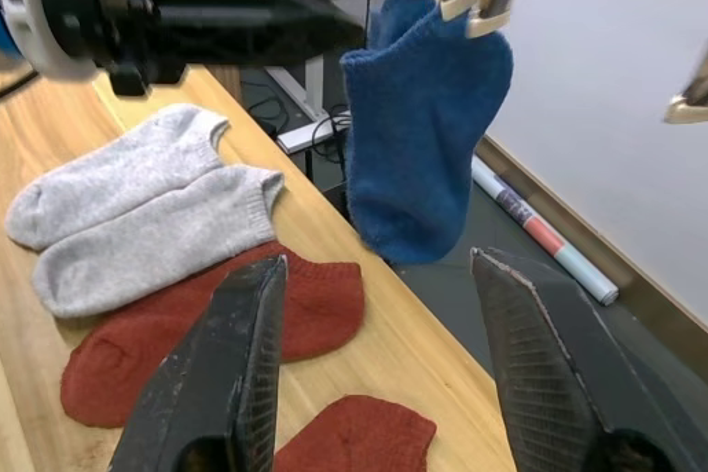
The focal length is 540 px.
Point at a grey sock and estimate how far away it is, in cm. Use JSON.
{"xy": [158, 157], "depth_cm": 44.5}
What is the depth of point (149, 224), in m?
0.393
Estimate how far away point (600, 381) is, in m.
0.061
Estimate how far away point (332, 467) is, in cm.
29.1
